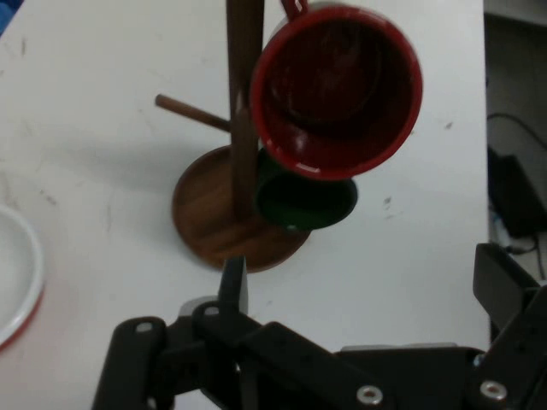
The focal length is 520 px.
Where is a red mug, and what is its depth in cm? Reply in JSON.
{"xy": [337, 83], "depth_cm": 36.9}
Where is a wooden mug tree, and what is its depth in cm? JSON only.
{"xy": [217, 221], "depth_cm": 49.6}
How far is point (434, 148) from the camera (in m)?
0.579
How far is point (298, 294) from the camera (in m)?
0.482
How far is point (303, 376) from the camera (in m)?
0.102
